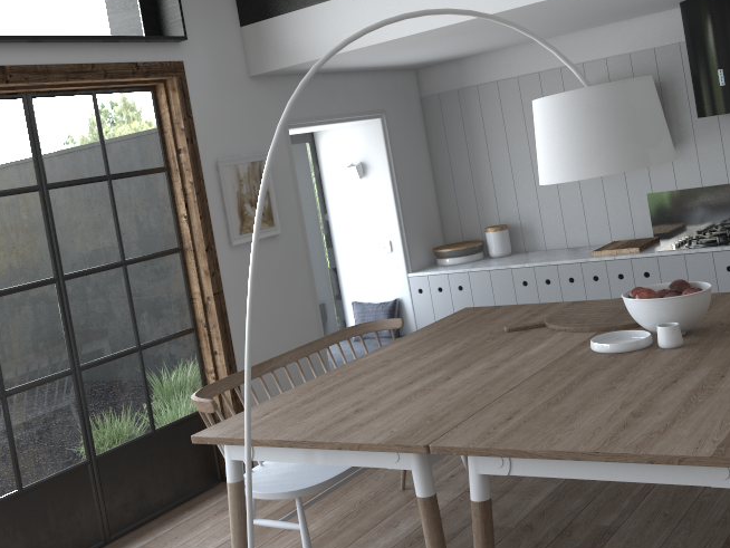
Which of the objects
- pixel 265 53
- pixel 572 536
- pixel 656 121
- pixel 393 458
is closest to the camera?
pixel 393 458

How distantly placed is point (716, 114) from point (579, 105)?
2.81 meters

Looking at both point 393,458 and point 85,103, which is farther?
point 85,103

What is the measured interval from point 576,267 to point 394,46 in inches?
71.8

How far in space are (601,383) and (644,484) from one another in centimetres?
137

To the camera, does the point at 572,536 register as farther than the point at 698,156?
No

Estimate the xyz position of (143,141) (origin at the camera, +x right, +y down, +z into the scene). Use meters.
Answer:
(-1.15, -0.69, 5.01)

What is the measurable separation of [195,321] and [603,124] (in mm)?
2749

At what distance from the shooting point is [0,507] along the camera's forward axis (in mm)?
4191

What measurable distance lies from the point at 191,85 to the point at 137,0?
52cm

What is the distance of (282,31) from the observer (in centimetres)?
534

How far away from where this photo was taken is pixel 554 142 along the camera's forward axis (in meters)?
3.27

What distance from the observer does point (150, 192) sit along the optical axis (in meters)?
5.03

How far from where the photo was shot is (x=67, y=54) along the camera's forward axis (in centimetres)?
444

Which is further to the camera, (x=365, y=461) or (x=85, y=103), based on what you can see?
(x=85, y=103)

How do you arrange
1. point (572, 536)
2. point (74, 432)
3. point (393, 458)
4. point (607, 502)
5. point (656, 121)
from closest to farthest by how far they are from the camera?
point (393, 458)
point (656, 121)
point (572, 536)
point (607, 502)
point (74, 432)

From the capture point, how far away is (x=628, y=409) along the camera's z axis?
2.90 metres

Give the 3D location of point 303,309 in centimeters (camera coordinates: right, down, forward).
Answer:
(-36, 21, 579)

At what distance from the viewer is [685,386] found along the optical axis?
303 centimetres

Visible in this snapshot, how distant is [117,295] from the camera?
4804mm

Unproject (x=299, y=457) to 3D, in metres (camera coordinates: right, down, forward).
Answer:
(-0.21, 0.59, 3.22)

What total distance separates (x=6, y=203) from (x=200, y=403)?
1.43m

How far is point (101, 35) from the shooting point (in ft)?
15.7
